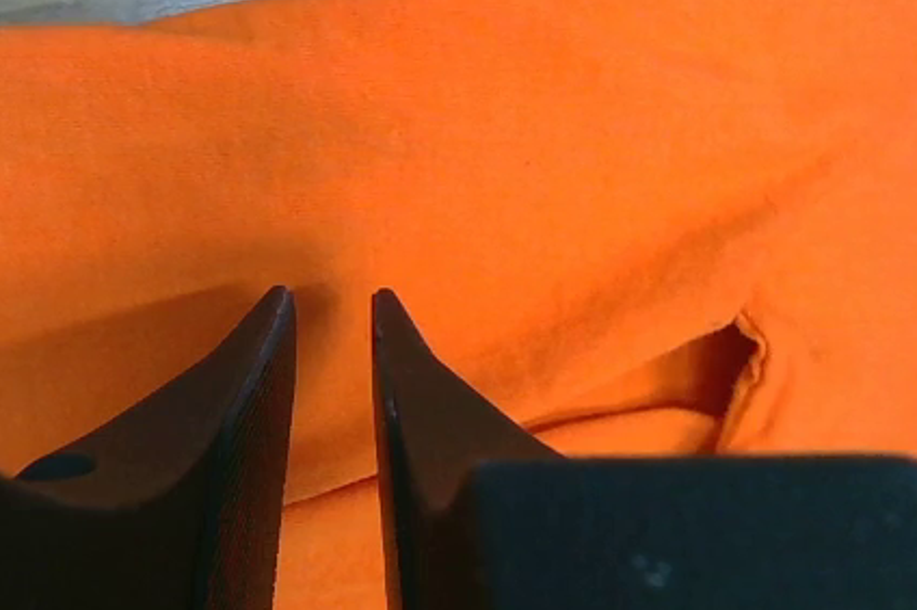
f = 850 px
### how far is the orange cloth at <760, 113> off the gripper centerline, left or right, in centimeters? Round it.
Around 10 cm right.

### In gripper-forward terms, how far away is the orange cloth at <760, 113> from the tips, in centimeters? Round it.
About 6 cm, forward only.

